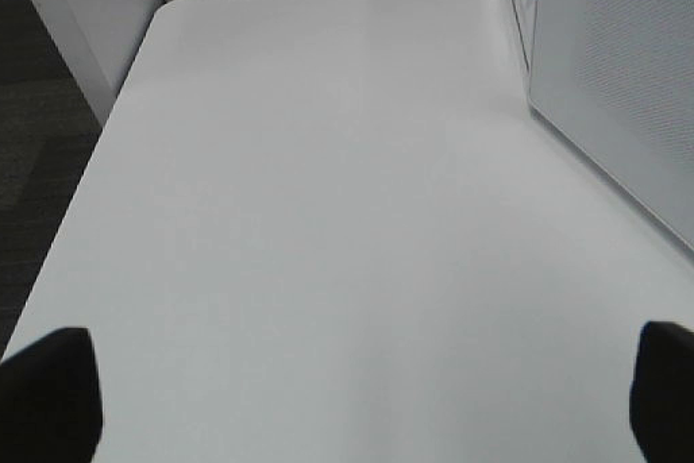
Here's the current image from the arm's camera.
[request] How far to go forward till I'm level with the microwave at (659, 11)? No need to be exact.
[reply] 269 mm
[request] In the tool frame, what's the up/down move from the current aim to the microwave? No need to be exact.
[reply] 39 mm up
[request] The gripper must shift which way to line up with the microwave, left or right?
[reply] right
